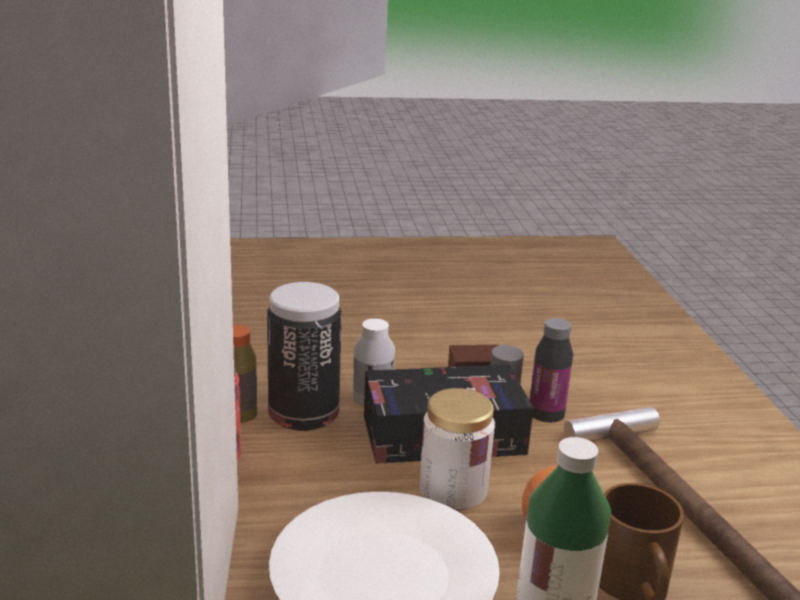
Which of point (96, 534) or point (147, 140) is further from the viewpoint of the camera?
point (96, 534)

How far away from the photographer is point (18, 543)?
639 mm

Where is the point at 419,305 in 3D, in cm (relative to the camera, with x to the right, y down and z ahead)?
(2.9, 0.8, 138.3)

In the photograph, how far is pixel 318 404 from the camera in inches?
41.33

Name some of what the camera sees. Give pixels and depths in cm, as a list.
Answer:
- jar [304,355]: 101.8 cm

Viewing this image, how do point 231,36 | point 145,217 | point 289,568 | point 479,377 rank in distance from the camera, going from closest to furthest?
point 145,217 < point 289,568 < point 479,377 < point 231,36

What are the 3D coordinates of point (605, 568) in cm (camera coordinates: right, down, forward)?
(18.3, 24.0, 84.3)

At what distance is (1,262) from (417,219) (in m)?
3.026

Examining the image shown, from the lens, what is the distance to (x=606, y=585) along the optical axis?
0.847 metres

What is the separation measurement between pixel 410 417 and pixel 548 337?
19.3 cm

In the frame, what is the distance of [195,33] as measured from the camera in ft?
1.931

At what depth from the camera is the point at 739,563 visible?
2.862 feet

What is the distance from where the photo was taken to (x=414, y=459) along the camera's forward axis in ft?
3.344

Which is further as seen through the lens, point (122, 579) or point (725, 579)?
point (725, 579)

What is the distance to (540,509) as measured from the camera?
74.0 cm

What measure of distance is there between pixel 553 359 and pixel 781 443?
28.4 cm

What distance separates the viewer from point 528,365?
123.1cm

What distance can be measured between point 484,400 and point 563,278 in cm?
60.4
